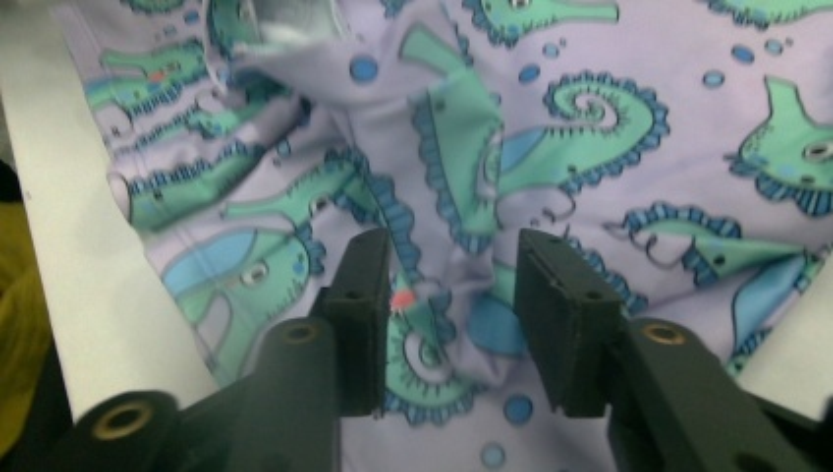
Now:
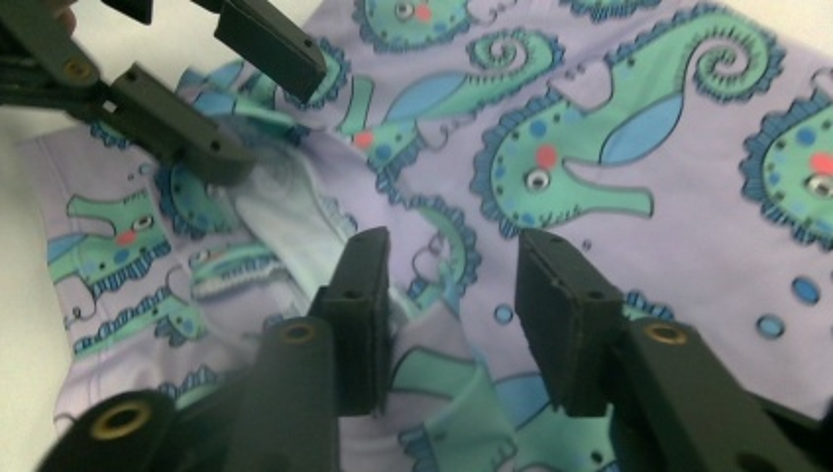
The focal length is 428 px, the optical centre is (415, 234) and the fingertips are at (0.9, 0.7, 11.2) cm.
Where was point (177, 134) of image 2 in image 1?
out of view
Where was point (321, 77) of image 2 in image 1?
out of view
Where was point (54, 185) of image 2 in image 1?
[86, 42]
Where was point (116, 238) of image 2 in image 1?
[148, 79]
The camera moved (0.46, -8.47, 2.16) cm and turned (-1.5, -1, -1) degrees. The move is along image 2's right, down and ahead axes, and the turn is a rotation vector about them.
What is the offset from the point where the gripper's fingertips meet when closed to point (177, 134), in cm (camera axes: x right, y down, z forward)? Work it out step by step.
Match in image 1: out of view, so can't triangulate
Depth ≈ 12.6 cm
Right of the camera = (x - centre x) × depth / focal length = (177 - 415) × 12.6 / 428 = -7.0 cm
Down from the camera = (y - centre y) × depth / focal length = (134 - 234) × 12.6 / 428 = -2.9 cm
Offset = (right, down, depth) - fingertips = (-7.0, -2.9, 12.6) - (0.9, 0.7, 11.2) = (-7.9, -3.6, 1.4) cm
Between the fingers? no
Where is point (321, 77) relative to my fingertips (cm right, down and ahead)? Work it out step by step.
Match in image 1: out of view, so can't triangulate
Depth ≈ 15.6 cm
Right of the camera = (x - centre x) × depth / focal length = (321 - 415) × 15.6 / 428 = -3.4 cm
Down from the camera = (y - centre y) × depth / focal length = (77 - 234) × 15.6 / 428 = -5.7 cm
Offset = (right, down, depth) - fingertips = (-3.4, -5.7, 15.6) - (0.9, 0.7, 11.2) = (-4.3, -6.4, 4.4) cm
Between the fingers? no
